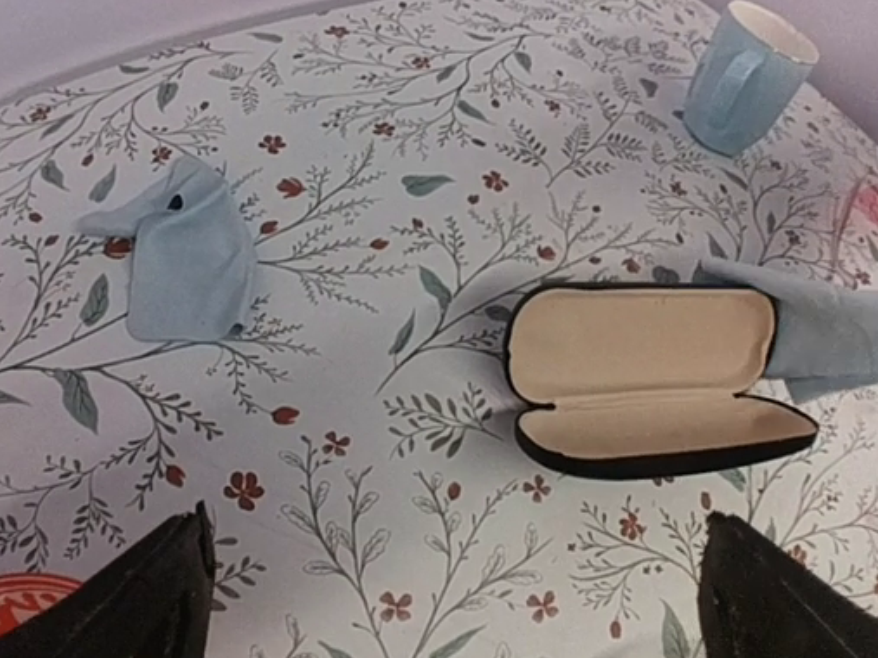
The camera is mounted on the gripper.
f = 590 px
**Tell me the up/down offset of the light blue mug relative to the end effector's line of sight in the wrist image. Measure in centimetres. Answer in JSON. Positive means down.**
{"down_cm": -5.8}

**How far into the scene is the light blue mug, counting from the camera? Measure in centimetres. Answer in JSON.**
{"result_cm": 36.3}

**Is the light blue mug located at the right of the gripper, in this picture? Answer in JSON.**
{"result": true}

